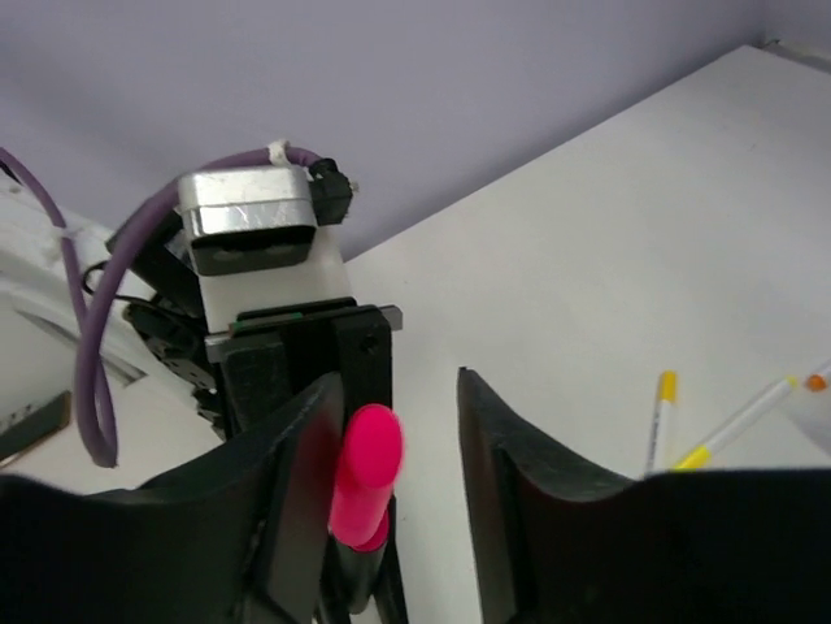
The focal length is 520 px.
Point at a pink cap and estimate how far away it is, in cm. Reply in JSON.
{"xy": [370, 460], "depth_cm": 12.7}
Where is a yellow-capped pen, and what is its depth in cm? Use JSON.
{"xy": [658, 455], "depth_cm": 40.3}
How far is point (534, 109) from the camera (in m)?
0.699
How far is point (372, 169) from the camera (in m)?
0.688
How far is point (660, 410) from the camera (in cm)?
42.4
